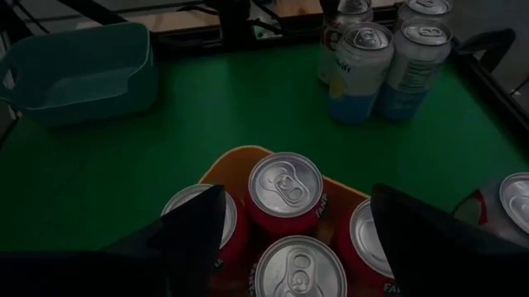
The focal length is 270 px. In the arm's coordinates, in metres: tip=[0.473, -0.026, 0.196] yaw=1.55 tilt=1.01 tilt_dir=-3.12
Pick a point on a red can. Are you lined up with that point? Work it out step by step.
Red can: at (285, 199)
Spot straight below the gripper: (292, 251)
Offset right in the picture ≈ -0.003 m
Offset up in the picture ≈ 0.035 m
Picture right, in the arm's axes = (cos(yaw), sin(yaw)) = (cos(1.55), sin(1.55)) = (0.021, 1.000)
Picture up, in the arm's axes = (-sin(yaw), cos(yaw)) = (-1.000, 0.021)
Move = offset right × picture right + offset up × picture up = -0.003 × (0.021, 1.000) + 0.035 × (-1.000, 0.021) = (-0.035, -0.002) m
Target = tip + move = (0.473, -0.026) + (-0.035, -0.002) = (0.438, -0.028) m
Distance to move = √((-0.035)² + (-0.002)²) = 0.035 m
Lined up (within 0.02 m)? 0.035 ≥ 0.02, so no
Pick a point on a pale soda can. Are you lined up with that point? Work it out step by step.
Pale soda can: at (423, 37)
Spot straight below the gripper: (292, 251)
Offset right in the picture ≈ 0.160 m
Offset up in the picture ≈ 0.230 m
Picture right, in the arm's axes = (cos(yaw), sin(yaw)) = (cos(1.55), sin(1.55)) = (0.021, 1.000)
Picture up, in the arm's axes = (-sin(yaw), cos(yaw)) = (-1.000, 0.021)
Move = offset right × picture right + offset up × picture up = 0.160 × (0.021, 1.000) + 0.230 × (-1.000, 0.021) = (-0.227, 0.165) m
Target = tip + move = (0.473, -0.026) + (-0.227, 0.165) = (0.246, 0.139) m
Distance to move = √((-0.227)² + 0.165²) = 0.281 m
Lined up (within 0.02 m)? 0.281 ≥ 0.02, so no
